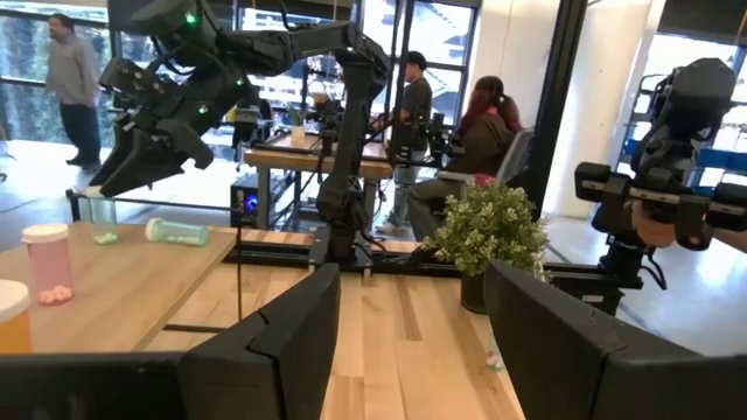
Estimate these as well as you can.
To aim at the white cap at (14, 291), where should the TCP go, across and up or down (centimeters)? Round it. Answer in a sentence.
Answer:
The in-plane displacement between the gripper axis and the white cap at (14, 291) amounts to 20 centimetres to the left and 5 centimetres down.
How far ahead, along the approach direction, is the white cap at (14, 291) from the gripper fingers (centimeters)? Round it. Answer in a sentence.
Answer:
In the gripper's forward direction, the gap from the tips to the white cap at (14, 291) measures 8 centimetres.
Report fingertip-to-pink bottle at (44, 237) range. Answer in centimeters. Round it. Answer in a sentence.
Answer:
The distance from the fingertips to the pink bottle at (44, 237) is 32 centimetres.
